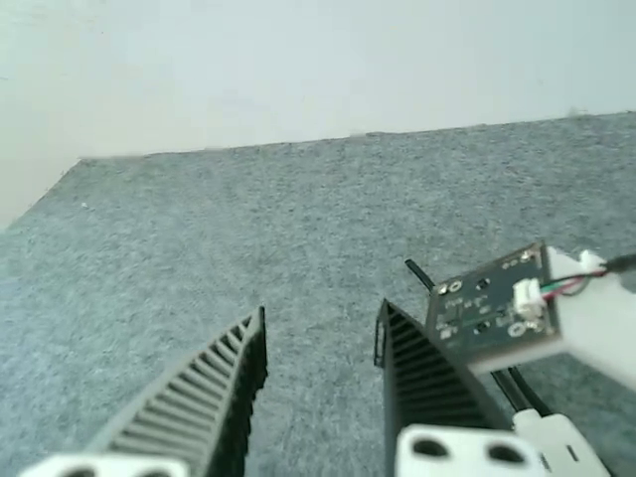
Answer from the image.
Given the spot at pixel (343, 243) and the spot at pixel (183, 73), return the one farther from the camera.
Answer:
spot at pixel (183, 73)
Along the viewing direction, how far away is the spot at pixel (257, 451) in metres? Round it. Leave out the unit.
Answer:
0.23
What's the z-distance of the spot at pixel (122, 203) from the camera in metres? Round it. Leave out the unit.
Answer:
0.46
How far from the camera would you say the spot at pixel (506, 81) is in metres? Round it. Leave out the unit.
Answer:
0.41
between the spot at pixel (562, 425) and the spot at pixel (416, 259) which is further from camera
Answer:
spot at pixel (416, 259)
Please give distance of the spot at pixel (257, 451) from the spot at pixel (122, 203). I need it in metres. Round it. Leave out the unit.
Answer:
0.32
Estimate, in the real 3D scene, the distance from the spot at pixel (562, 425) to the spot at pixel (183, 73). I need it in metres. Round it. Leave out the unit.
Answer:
0.44
